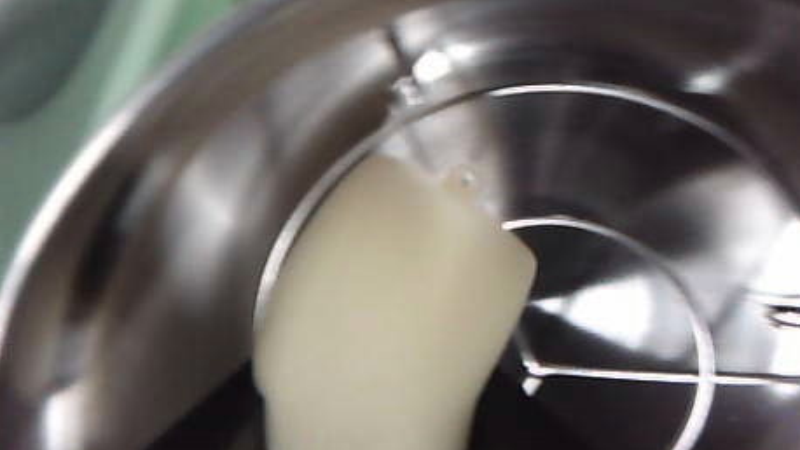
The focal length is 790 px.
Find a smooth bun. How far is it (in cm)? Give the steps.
Pixel: (383, 388)
Endpoints: (255, 325), (474, 408)
Apparent span = √((474 − 255)² + (408 − 325)²) = 234 px
Real span ≈ 3.0 cm
Distance = focal length × real span ÷ apparent span = 790 × 3.0 ÷ 234 = 10.1 cm
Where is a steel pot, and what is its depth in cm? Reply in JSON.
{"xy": [142, 246], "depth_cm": 12.5}
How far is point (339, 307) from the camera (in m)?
0.10
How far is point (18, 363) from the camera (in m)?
0.11
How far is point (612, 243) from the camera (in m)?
0.15
